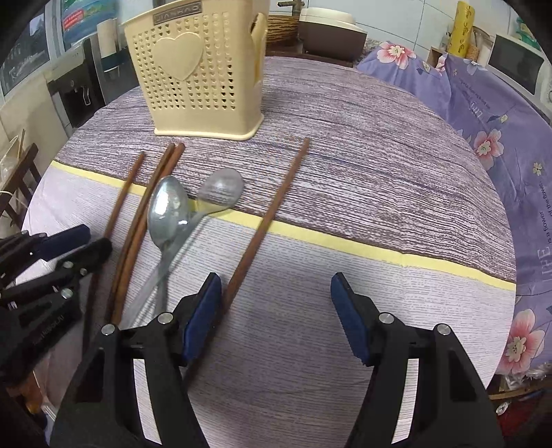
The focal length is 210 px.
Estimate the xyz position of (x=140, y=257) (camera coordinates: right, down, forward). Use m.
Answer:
(-0.098, 0.025, 0.129)

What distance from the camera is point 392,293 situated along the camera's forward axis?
4.74 inches

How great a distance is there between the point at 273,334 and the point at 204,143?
0.190 m

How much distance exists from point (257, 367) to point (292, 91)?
351 millimetres

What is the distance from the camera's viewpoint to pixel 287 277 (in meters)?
0.128

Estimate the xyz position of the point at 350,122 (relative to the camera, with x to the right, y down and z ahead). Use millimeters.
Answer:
(95, -128, 240)

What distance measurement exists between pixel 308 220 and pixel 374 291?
0.068m

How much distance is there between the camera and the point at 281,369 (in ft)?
0.313

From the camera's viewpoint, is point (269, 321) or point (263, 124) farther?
point (263, 124)

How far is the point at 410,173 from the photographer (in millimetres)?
190

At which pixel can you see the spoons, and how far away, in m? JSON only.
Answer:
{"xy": [169, 210], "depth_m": 0.131}

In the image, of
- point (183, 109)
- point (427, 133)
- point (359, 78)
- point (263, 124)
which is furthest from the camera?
point (359, 78)

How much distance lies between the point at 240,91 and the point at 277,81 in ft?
0.689

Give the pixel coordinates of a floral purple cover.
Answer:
(482, 113)

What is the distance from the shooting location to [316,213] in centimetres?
15.6

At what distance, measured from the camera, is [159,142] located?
8.14 inches

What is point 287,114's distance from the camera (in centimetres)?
24.2

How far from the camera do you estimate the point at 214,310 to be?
97mm

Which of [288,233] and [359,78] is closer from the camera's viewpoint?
[288,233]
